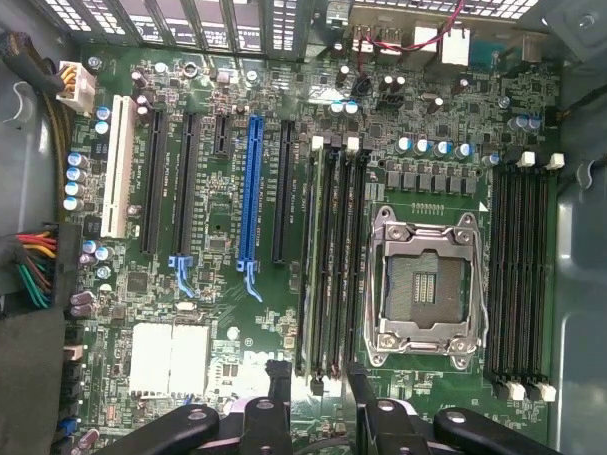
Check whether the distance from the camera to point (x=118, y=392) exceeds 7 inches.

yes

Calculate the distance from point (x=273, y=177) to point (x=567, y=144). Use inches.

Approximately 8 inches.

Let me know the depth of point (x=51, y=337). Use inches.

Maybe 8 inches.

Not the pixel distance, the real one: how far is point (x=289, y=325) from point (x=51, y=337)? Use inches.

My estimate is 5 inches.

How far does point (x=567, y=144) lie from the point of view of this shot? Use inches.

Point (x=567, y=144) sits about 10 inches away.

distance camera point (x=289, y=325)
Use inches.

Roughly 10 inches from the viewpoint.

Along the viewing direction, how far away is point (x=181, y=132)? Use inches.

Depth: 10 inches.

